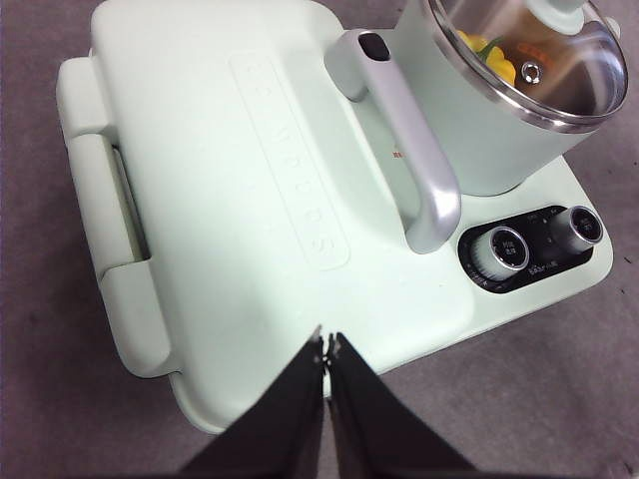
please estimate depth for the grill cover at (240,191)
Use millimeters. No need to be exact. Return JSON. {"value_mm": 242}
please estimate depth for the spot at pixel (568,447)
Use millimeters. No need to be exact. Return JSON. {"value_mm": 343}
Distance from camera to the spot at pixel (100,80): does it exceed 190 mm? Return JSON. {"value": true}
